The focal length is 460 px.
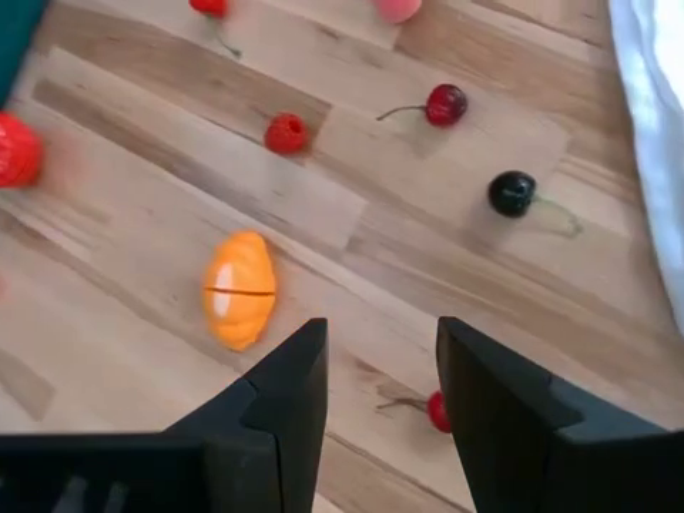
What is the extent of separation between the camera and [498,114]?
10.53 inches

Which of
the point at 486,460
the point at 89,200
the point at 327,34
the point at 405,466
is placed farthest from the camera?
the point at 89,200

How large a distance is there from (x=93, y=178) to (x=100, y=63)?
8.6 cm

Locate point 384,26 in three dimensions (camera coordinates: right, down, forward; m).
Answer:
(0.026, -0.143, 0.286)

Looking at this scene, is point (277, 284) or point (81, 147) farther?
point (81, 147)

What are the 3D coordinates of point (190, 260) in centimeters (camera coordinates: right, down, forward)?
(-10.3, 0.2, 31.5)

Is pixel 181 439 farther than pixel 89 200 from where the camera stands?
No

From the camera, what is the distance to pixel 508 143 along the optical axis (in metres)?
0.266

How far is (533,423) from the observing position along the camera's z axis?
6.1 cm

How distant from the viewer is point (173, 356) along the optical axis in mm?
315

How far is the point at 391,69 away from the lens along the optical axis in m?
0.284

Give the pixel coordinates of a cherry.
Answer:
(438, 413)

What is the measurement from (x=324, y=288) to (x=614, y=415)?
23.4 cm

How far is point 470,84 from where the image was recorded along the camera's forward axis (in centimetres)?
27.2

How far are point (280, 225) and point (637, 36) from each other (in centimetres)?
22.4

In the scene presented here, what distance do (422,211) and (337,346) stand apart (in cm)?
9.8

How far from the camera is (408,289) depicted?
10.90 inches

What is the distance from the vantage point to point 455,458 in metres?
0.267
